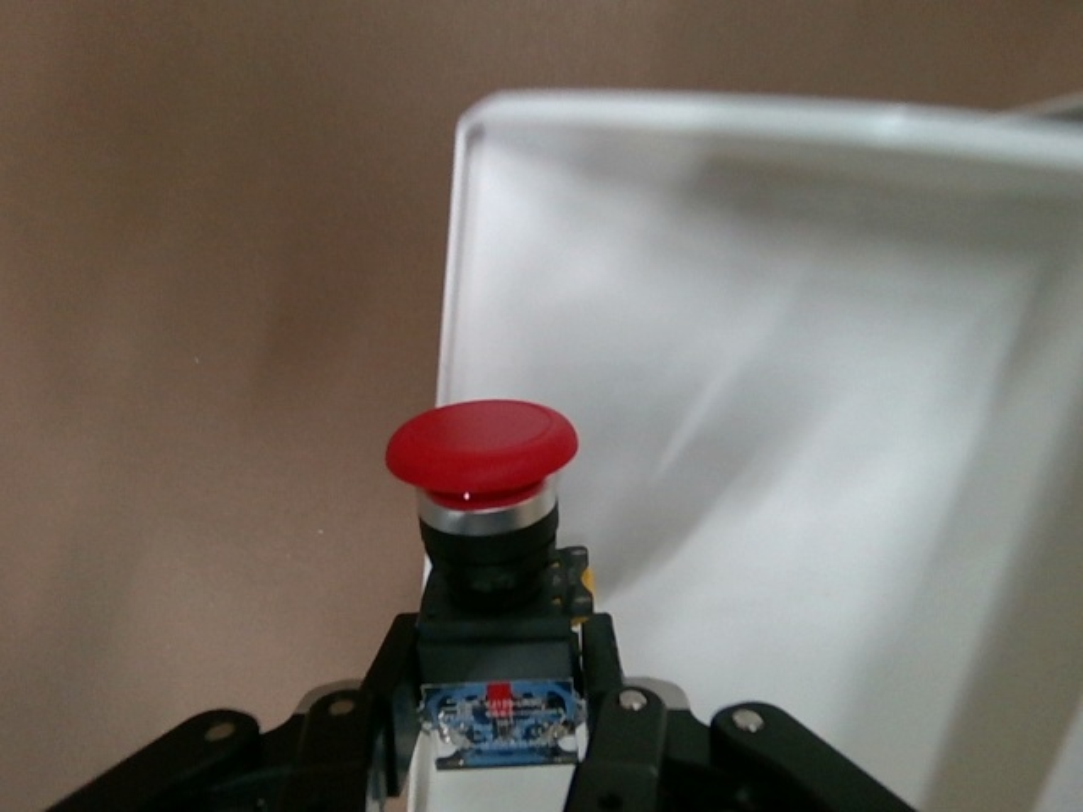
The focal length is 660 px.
What gripper opening do I need for the red-capped button at (479, 455)?
Options: 18 mm | 78 mm | 38 mm
Answer: 38 mm
